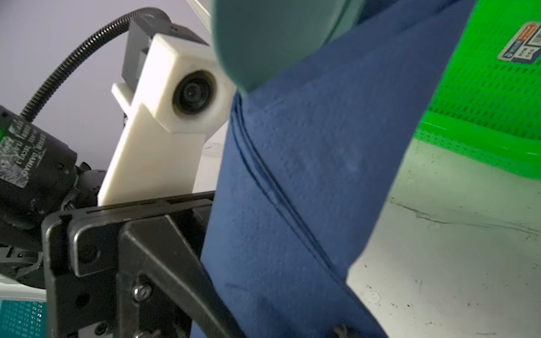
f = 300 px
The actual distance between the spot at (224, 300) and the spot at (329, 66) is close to 75 millimetres.
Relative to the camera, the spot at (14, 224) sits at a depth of 161 millimetres.
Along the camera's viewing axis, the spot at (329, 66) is 68 millimetres out.
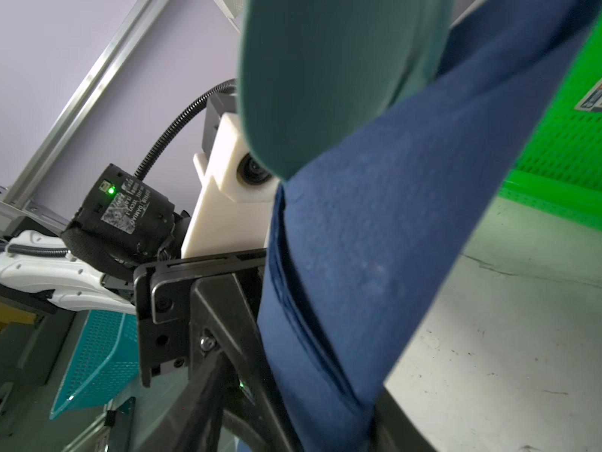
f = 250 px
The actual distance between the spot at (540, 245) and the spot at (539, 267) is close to 23 millimetres.
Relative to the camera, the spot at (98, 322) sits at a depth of 736 millimetres.
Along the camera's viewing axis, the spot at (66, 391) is 580 millimetres out.
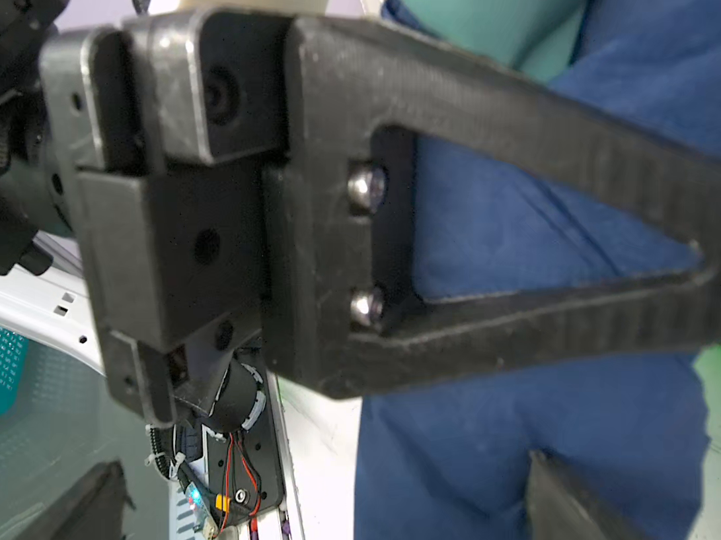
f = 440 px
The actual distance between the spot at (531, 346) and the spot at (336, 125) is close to 47 millimetres.
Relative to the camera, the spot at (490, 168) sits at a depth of 79 millimetres.
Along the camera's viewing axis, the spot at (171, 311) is 70 millimetres out.
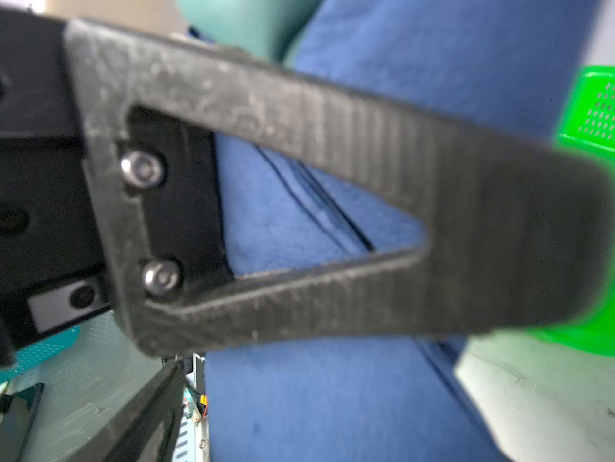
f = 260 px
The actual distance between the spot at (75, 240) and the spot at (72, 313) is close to 20 millimetres.
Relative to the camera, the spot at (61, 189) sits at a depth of 50 millimetres.
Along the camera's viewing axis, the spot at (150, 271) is 50 millimetres out.
